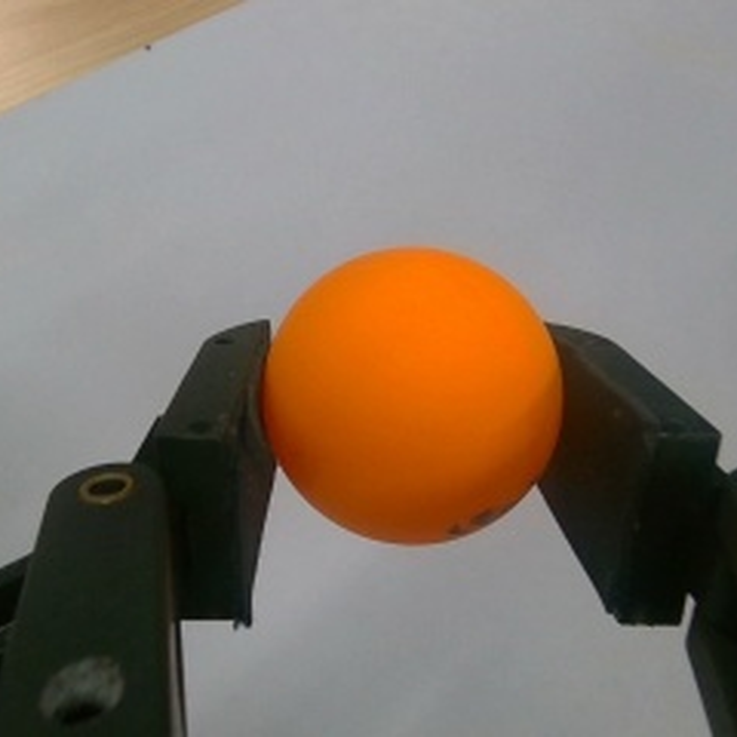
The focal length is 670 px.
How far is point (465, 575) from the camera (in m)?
0.246
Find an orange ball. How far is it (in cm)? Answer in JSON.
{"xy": [413, 366], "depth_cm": 8.4}
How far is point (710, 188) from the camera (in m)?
0.354
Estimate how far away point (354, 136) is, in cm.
32.9
